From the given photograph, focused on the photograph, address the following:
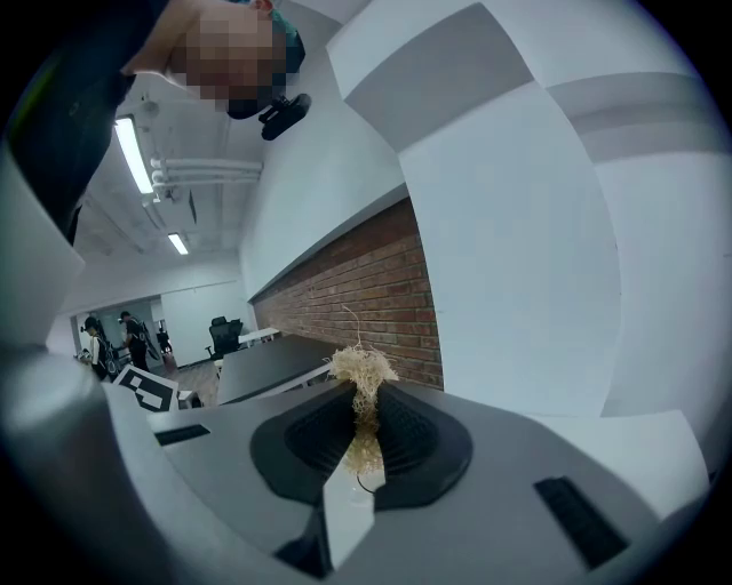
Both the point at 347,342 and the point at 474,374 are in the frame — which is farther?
the point at 347,342

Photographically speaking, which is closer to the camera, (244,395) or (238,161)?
(244,395)

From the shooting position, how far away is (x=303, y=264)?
1.323m

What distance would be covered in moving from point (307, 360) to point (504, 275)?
1016 mm

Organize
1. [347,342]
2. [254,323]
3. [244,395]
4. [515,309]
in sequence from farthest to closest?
[254,323]
[347,342]
[244,395]
[515,309]

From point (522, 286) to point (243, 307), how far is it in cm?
478.8

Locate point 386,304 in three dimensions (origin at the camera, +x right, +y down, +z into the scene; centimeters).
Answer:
(8.1, 5.4, 78.8)

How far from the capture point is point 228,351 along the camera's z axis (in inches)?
111.11

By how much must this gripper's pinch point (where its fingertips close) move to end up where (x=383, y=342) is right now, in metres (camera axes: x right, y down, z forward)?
(0.084, 0.195, 0.735)

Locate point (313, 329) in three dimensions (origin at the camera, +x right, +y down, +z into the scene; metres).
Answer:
(-0.457, 0.311, 1.397)

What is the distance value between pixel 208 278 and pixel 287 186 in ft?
12.644

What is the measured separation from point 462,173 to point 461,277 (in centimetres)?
22.9

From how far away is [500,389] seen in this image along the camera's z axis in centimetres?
31.2

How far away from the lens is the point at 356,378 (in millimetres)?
95

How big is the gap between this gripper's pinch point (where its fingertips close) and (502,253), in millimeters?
346

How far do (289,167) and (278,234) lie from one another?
53.4 centimetres

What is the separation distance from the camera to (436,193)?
0.355 metres

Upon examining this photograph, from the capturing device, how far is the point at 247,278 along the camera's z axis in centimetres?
296.7

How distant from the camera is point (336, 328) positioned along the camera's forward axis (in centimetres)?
113.2

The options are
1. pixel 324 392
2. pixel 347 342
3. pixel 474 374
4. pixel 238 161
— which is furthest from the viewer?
pixel 238 161

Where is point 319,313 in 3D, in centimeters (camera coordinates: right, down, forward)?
(-37.0, 15.9, 127.9)

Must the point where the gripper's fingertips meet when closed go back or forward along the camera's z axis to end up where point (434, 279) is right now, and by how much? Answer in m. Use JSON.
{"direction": "forward", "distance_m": 0.303}

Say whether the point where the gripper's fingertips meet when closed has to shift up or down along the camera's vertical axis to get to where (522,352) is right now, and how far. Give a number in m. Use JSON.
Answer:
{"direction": "down", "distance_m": 0.070}

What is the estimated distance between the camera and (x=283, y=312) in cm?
196.5

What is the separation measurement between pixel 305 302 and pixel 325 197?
0.924 m

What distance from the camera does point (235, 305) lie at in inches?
139.54
